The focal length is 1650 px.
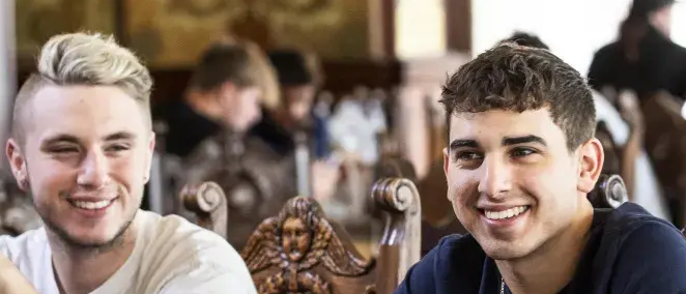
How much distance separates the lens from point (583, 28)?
9.68 metres

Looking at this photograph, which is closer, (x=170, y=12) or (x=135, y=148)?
(x=135, y=148)

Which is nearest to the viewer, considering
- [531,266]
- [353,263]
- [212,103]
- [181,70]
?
[531,266]

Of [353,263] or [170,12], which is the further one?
[170,12]

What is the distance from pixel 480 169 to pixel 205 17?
25.3ft

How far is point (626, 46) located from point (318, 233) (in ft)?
16.2

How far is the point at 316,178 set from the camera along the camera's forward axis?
561 centimetres

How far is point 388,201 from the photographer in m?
2.31

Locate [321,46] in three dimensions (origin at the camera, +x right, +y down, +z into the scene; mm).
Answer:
(-122, -579, 9454)

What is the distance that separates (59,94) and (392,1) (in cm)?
729

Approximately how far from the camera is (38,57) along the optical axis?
88.8 inches

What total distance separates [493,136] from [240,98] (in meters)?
4.11

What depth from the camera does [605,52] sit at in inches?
285

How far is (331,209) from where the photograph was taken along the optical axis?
5.89 metres

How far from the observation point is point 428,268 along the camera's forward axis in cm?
212

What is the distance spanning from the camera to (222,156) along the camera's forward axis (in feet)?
14.2

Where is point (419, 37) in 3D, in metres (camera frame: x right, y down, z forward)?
(0.44, -0.63, 9.56)

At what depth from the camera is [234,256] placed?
7.37 feet

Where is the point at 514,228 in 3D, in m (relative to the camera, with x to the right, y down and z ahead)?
(0.20, 0.09, 1.92)

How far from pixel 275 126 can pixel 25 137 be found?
12.7ft

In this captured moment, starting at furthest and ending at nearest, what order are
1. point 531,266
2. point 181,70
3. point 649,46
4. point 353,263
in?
point 181,70
point 649,46
point 353,263
point 531,266

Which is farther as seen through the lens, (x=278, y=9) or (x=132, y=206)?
(x=278, y=9)

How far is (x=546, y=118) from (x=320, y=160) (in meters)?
4.34
